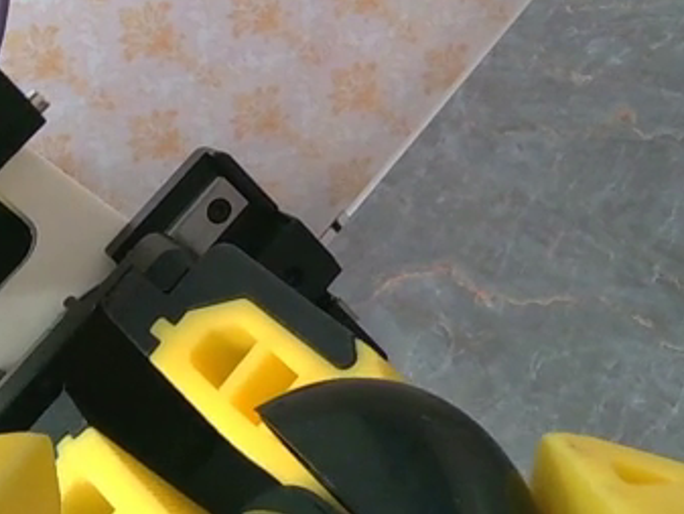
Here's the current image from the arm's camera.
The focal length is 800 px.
[INFO] the domed lid near <425, 492> left/right of gripper: right
